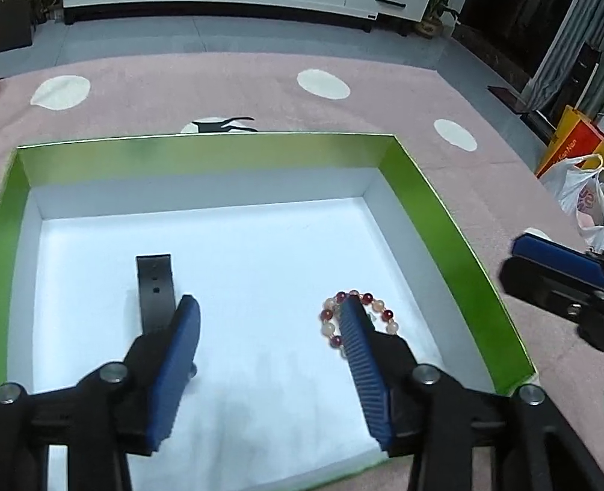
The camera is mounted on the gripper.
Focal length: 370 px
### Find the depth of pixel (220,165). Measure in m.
0.243 m

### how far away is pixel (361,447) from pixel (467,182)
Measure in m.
0.322 m

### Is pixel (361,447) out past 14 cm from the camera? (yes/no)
yes

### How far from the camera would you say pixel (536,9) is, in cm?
194.4 cm

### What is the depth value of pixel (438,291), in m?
0.253 m

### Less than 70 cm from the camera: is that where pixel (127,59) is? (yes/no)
yes

